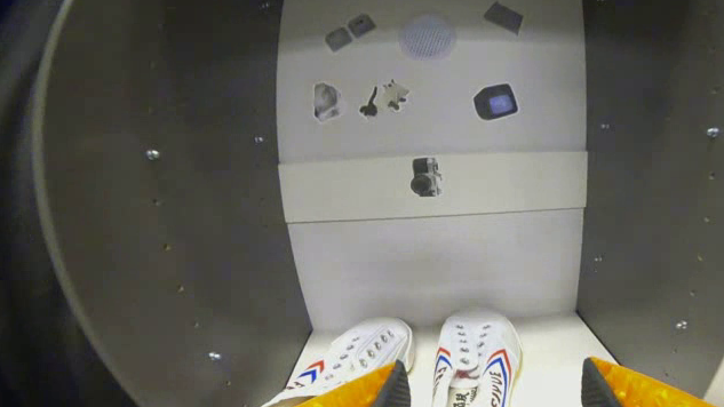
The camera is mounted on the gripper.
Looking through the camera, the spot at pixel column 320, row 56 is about 375 mm away.
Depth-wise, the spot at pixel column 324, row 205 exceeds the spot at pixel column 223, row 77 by 112 mm.
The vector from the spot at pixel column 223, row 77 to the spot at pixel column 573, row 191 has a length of 362 mm.
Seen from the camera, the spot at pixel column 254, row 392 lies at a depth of 271 mm.
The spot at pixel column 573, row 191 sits 344 mm from the camera.
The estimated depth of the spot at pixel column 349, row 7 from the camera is 362 mm.
